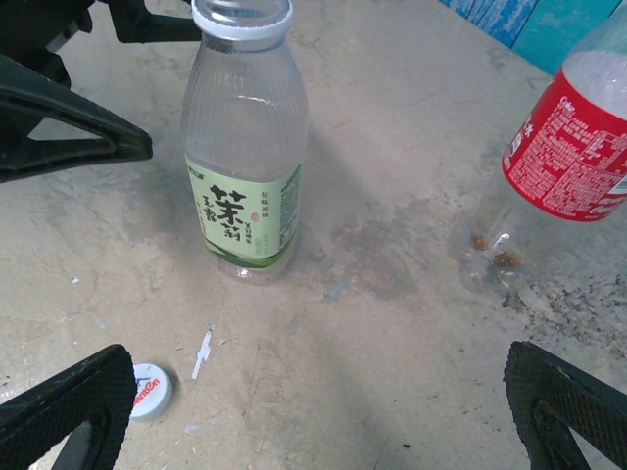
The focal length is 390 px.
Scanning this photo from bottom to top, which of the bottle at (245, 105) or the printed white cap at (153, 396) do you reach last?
the bottle
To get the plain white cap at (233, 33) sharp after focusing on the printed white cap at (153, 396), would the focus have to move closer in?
yes
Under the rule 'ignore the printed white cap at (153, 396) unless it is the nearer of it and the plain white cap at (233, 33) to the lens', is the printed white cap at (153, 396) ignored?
yes
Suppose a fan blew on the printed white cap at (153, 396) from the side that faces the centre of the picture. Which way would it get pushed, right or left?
left
